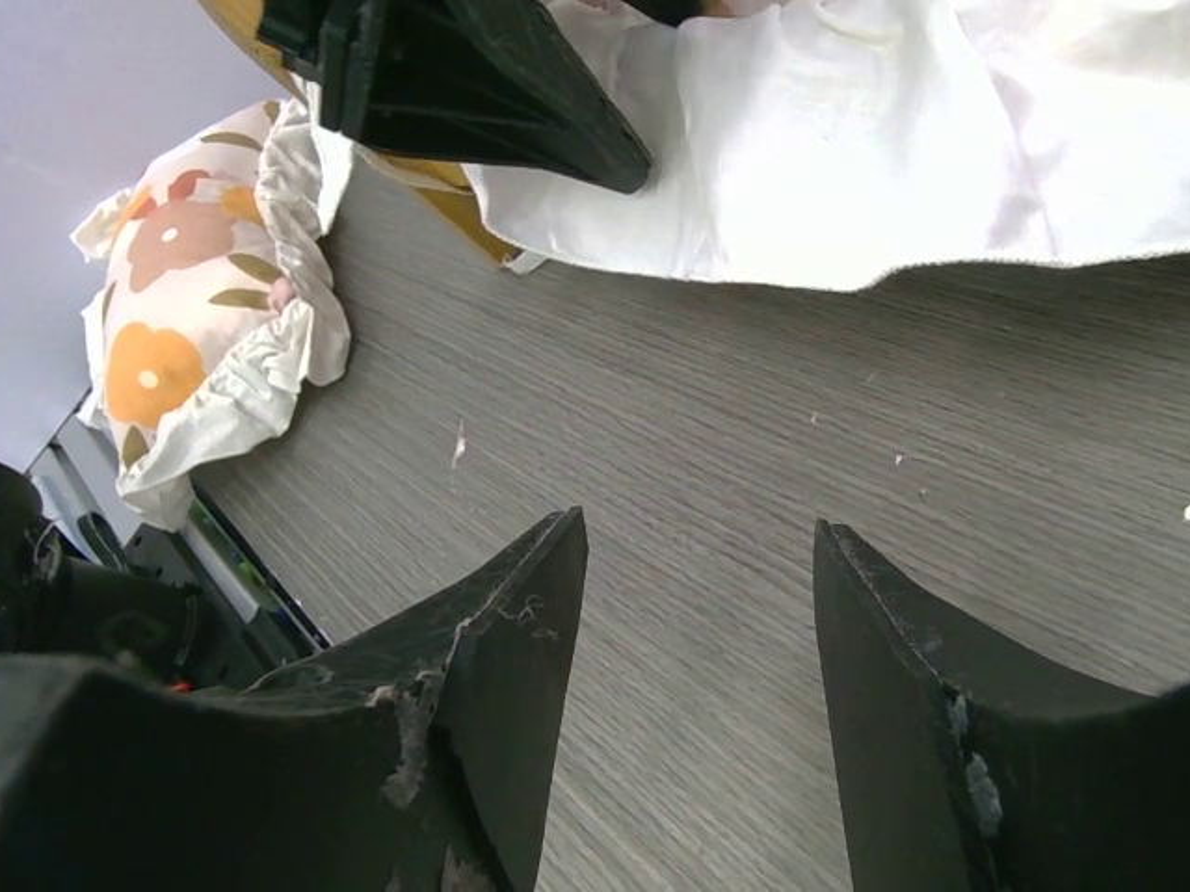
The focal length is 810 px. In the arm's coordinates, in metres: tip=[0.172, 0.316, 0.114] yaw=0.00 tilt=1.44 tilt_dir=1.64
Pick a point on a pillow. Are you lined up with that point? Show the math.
Pillow: pixel (216, 326)
Spot straight below the gripper: (880, 671)
Error right in the image: about -0.304 m
Error up in the image: about 0.199 m
Image right, in the arm's axes = (cos(yaw), sin(yaw)) = (cos(0.00), sin(0.00)) = (1.000, 0.000)
Image up, in the arm's axes = (-sin(yaw), cos(yaw)) = (0.000, 1.000)
Move = error right * image right + error up * image up = -0.304 * (1.000, 0.000) + 0.199 * (0.000, 1.000) = (-0.304, 0.199) m
Target = tip + move = (0.172, 0.316) + (-0.304, 0.199) = (-0.132, 0.515) m
Distance to move = sqrt((-0.304)^2 + 0.199^2) = 0.363 m
Lined up (within 0.02 m)? 0.363 >= 0.02, so no
